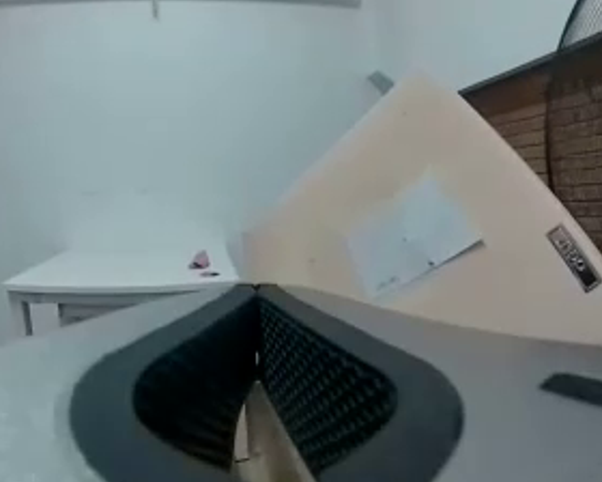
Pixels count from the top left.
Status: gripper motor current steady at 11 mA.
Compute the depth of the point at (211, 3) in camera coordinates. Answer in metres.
1.44
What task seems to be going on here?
It isn't clear from this one photo, as the gripper doesn't seem to be holding or handling anything recognizable.
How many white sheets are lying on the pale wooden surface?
There is one white sheet on it.
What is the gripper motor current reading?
11 mA
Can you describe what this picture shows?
A gripper with dark, textured fingers is in front of a pale wooden surface with a white sheet on it, with a white table against a plain wall to the left.
